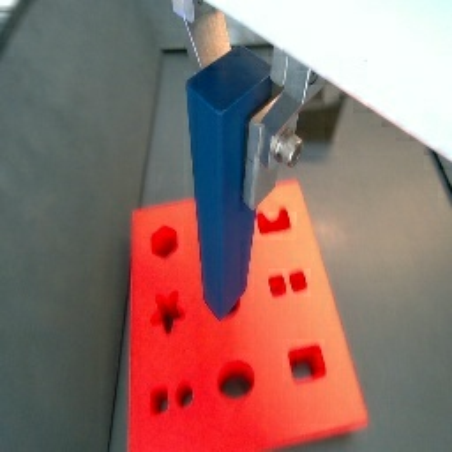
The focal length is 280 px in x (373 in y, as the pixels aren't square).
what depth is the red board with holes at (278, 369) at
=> 0.283 m
